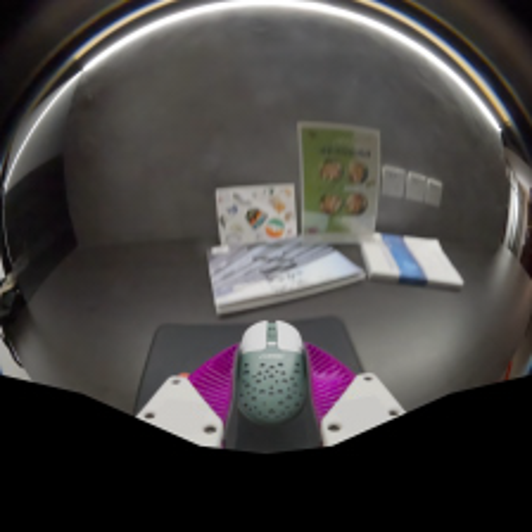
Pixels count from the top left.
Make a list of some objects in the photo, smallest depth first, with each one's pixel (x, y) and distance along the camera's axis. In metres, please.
black mouse pad: [176, 350]; 0.263 m
white and blue booklet: [243, 279]; 0.402 m
white and blue booklet: [404, 260]; 0.438 m
green menu sign: [338, 165]; 0.439 m
white wall socket: [393, 176]; 0.507 m
white wall socket: [416, 184]; 0.511 m
white patterned card: [252, 214]; 0.537 m

